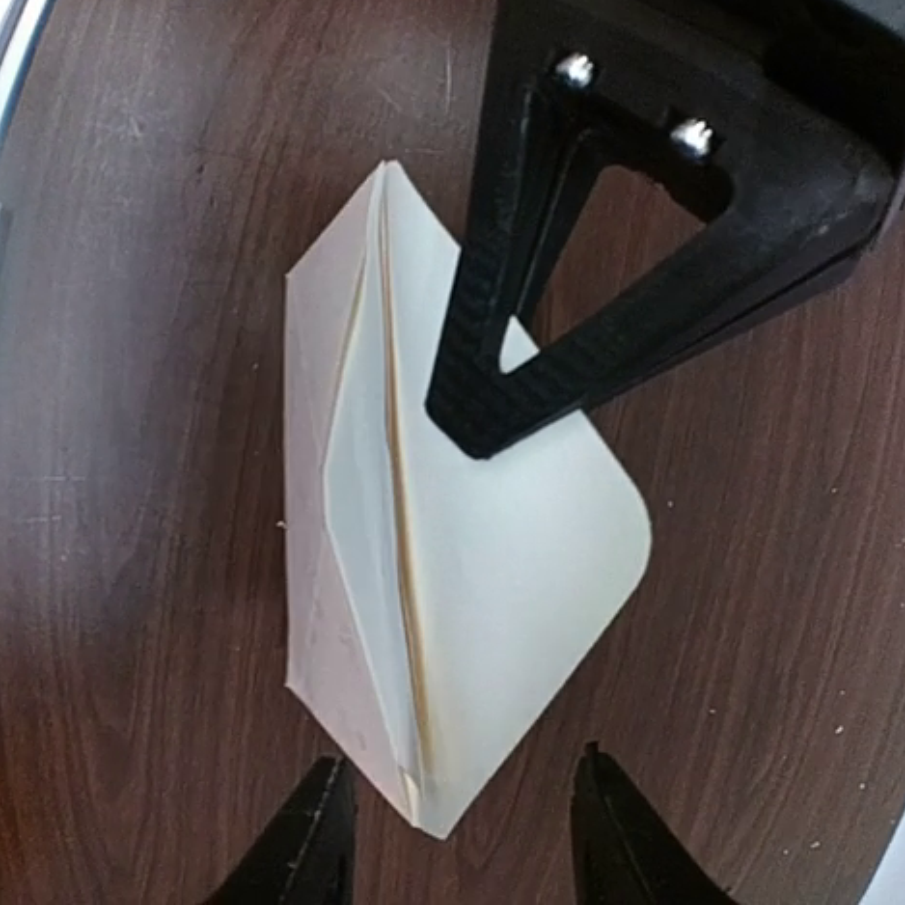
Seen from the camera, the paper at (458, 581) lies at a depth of 117 millimetres.
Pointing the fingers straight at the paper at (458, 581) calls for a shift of 1 millimetre to the left and 16 millimetres up.
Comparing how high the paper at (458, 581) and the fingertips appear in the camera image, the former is higher.
